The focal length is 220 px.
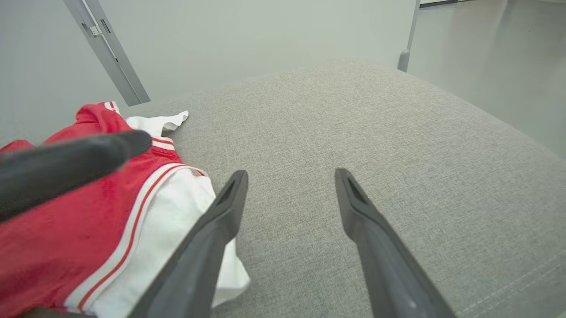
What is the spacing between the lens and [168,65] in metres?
0.655

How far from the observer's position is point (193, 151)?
260mm

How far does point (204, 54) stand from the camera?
665 millimetres

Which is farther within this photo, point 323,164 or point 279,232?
point 323,164

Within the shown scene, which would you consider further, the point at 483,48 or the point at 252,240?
the point at 483,48

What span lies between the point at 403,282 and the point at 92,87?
864 millimetres

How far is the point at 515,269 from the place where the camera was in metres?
0.148

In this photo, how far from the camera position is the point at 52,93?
60.7cm

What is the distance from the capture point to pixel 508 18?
6.489 feet

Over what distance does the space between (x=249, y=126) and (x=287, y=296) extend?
0.664 feet

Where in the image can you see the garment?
[66,229]

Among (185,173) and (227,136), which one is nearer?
(185,173)

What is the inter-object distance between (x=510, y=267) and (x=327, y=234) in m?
0.134

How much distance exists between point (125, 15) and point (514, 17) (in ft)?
10.721

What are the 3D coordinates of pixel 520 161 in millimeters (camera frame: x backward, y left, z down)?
(-213, -246, 2)

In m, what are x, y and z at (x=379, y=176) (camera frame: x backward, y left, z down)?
(-0.209, -0.094, 0.017)

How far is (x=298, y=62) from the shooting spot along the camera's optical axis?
0.756 metres

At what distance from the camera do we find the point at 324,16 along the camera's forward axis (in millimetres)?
689
